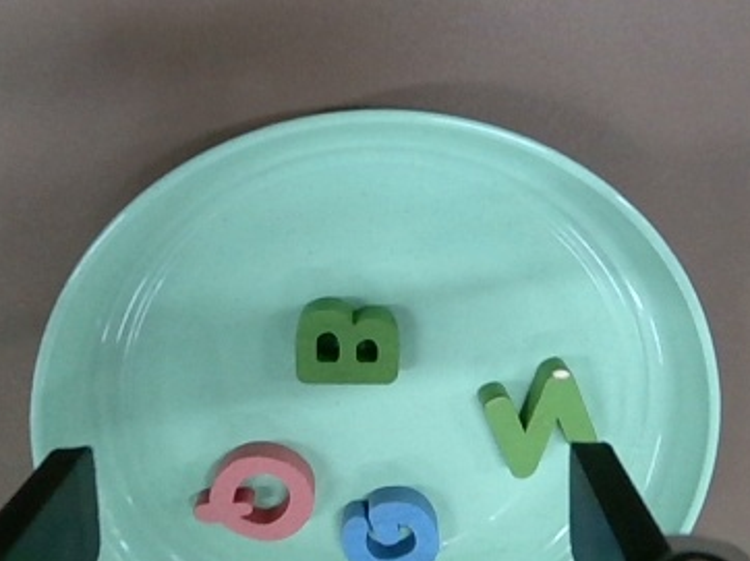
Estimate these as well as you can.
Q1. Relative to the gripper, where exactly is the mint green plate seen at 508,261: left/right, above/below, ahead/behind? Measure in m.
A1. 0.048 m right; 0.022 m up; 0.079 m forward

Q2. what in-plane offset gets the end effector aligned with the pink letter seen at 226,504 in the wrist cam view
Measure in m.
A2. 0.038 m left; 0.056 m down

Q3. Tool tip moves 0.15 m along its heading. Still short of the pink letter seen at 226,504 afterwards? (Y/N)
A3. N

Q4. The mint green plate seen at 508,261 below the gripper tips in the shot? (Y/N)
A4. N

